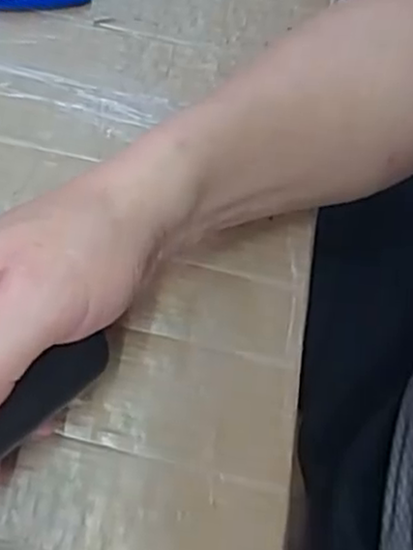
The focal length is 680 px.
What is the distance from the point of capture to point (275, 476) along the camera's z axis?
0.322 meters

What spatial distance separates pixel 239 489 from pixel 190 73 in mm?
215

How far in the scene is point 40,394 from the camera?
0.264 m

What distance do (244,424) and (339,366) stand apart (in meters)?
0.233

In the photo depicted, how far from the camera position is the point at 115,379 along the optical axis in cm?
32.1

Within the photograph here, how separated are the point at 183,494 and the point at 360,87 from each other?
0.636 ft

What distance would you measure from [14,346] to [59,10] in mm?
240

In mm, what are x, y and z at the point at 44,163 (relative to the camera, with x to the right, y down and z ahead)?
(-85, -58, 348)

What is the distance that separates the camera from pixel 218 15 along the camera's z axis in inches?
15.78

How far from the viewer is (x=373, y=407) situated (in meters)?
0.539

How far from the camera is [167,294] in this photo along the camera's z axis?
337 millimetres

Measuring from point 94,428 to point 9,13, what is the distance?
0.236 meters

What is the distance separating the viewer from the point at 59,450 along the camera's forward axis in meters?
0.307

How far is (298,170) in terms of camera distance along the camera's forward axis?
312mm

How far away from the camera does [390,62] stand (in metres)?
0.322

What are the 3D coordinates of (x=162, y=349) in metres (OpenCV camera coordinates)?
(-0.022, 0.032, 0.329)

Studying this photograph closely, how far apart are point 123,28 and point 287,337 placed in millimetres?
197

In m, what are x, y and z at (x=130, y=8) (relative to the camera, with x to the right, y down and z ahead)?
(-0.045, -0.161, 0.390)
